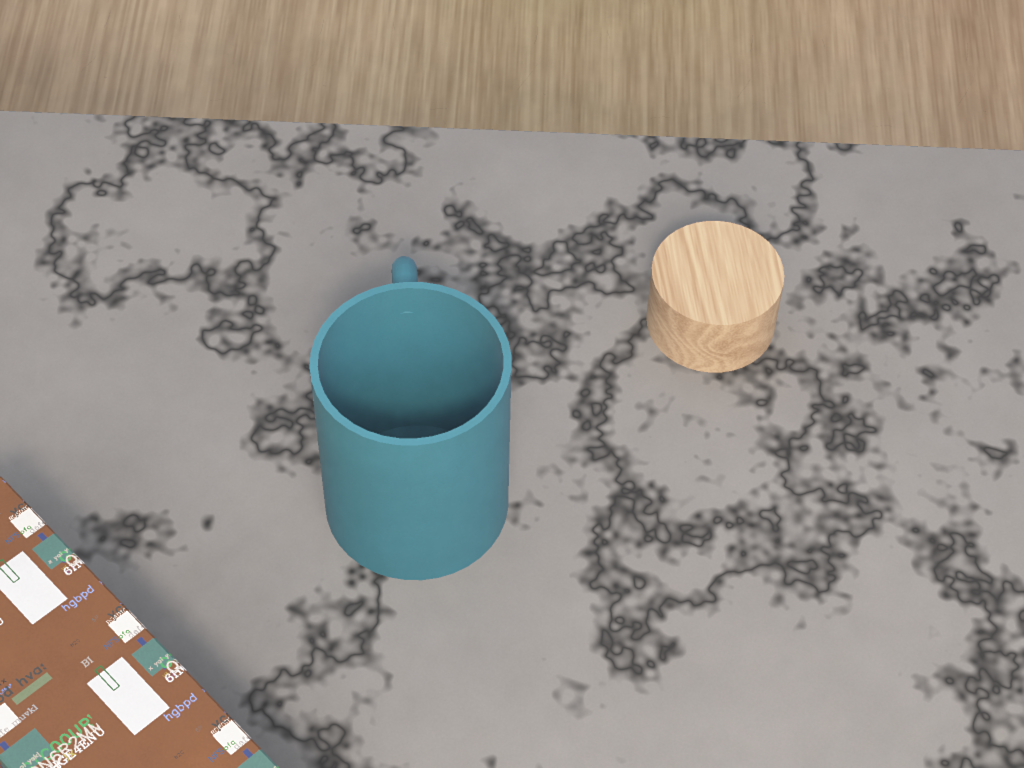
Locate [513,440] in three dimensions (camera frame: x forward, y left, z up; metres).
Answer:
(0.870, -0.001, -0.023)

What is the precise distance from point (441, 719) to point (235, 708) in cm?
7.8

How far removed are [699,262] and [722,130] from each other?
106.1cm

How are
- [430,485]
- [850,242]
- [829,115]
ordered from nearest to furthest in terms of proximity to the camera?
[430,485] < [850,242] < [829,115]

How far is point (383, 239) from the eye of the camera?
0.93 metres

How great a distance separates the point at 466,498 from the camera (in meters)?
0.79

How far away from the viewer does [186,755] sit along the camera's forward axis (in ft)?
2.25

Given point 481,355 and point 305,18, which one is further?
point 305,18

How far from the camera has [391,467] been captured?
76.5cm

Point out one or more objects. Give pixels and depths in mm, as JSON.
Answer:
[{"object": "cylinder", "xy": [714, 296], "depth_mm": 872}]

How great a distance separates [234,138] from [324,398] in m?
0.24

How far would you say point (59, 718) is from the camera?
27.21 inches

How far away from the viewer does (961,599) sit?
829 mm

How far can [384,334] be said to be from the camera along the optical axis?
2.669ft

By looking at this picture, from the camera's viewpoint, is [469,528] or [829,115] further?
[829,115]

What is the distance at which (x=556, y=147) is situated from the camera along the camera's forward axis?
3.160ft

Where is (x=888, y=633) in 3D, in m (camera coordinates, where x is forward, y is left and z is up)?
(0.820, -0.147, -0.097)

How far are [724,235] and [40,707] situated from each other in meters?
0.36
